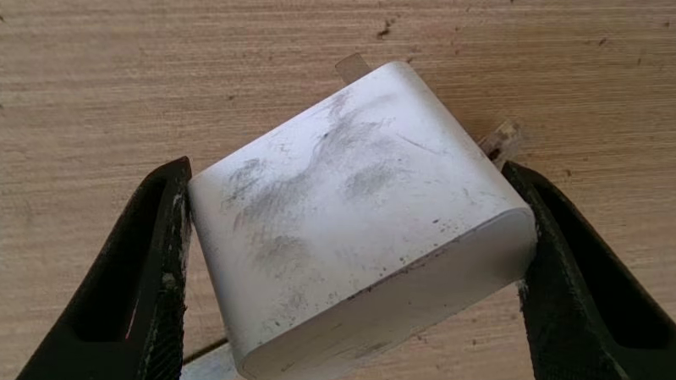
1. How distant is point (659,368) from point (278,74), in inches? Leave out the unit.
4.5
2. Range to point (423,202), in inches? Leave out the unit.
3.7
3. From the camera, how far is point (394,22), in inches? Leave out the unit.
6.3
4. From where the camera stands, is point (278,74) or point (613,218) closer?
point (278,74)
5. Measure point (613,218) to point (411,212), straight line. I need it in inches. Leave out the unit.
4.8
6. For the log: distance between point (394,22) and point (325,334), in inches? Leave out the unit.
4.0
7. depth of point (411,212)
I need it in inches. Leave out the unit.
3.7
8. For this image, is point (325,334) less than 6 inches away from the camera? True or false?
true
